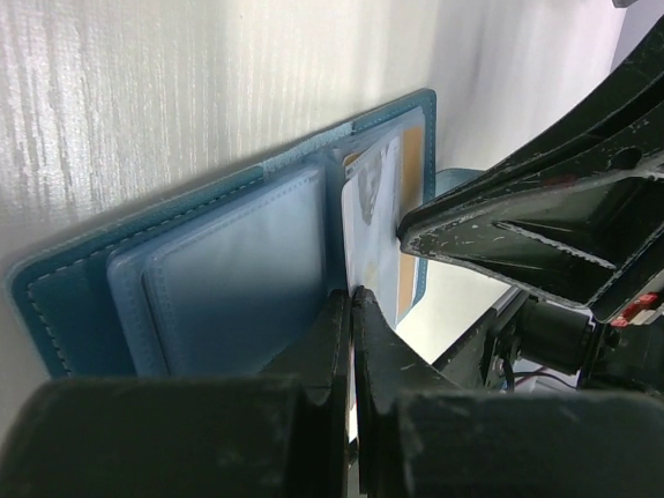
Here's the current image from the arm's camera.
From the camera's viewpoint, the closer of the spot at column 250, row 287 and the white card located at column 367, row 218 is the spot at column 250, row 287.
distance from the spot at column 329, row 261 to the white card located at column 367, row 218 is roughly 2.0 cm
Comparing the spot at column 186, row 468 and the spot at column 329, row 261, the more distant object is the spot at column 329, row 261.
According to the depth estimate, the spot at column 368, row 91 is 14.8 cm from the camera.
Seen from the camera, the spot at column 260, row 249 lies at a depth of 11.6 cm.
